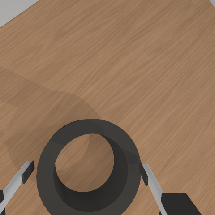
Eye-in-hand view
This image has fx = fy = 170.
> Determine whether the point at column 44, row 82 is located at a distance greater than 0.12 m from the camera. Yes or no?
Yes.
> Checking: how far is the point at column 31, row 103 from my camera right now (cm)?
Approximately 20.1 cm.
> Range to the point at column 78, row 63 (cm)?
Approximately 22.1 cm.
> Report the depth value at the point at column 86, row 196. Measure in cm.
Approximately 19.7 cm.
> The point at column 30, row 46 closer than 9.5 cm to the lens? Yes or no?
No.
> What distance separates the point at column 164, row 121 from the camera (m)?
Approximately 0.248 m.
